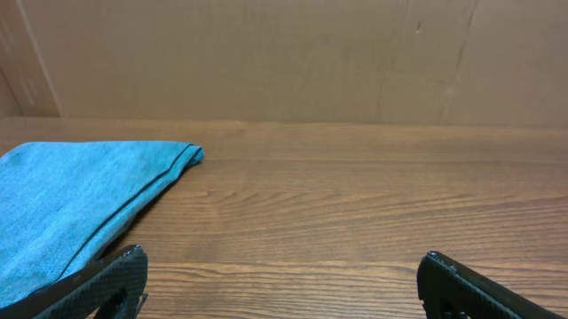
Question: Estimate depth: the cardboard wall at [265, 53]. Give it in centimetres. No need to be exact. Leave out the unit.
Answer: 56

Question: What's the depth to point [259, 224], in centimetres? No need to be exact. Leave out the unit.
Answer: 35

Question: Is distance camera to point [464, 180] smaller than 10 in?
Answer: No.

